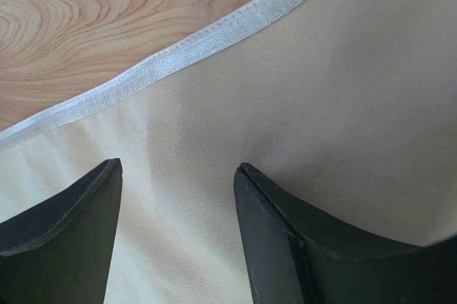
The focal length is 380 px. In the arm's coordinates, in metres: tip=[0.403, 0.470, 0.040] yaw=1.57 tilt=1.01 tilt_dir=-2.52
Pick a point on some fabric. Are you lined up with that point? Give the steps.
Fabric: at (370, 86)
Going straight down, the gripper lands at: (210, 163)
Error right in the picture ~ 0.063 m
Error up in the picture ~ 0.034 m
Picture right, in the arm's axes = (cos(yaw), sin(yaw)) = (cos(1.57), sin(1.57)) = (0.001, 1.000)
Picture up, in the arm's axes = (-sin(yaw), cos(yaw)) = (-1.000, 0.001)
Move = error right * picture right + error up * picture up = 0.063 * (0.001, 1.000) + 0.034 * (-1.000, 0.001) = (-0.034, 0.063) m
Goal = tip + move = (0.403, 0.470) + (-0.034, 0.063) = (0.369, 0.533) m
Length of the move = sqrt((-0.034)**2 + 0.063**2) = 0.072 m
Lined up (within 0.02 m)? 0.072 >= 0.02, so no
